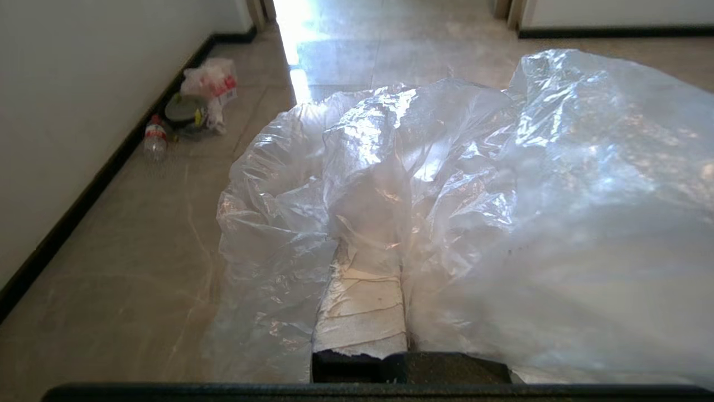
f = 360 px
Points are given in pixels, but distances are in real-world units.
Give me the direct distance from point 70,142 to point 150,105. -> Around 35.9 cm.
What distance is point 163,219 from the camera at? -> Around 101.0 cm.
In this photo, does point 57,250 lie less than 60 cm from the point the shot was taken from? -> No.
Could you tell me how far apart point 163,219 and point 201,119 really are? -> Around 36.9 cm.
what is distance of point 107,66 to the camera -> Around 111.0 cm.
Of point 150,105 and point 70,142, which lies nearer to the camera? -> Point 70,142.
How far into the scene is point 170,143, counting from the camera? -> Around 123.1 cm.
